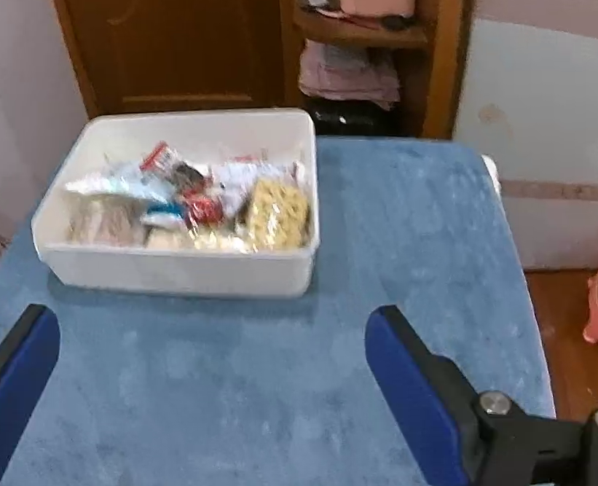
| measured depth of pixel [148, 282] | 45.1 centimetres. |
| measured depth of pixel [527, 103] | 88.3 centimetres. |
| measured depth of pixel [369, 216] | 55.4 centimetres. |
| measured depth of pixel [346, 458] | 35.9 centimetres. |
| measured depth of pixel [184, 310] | 46.0 centimetres. |
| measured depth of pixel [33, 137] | 130.9 centimetres. |
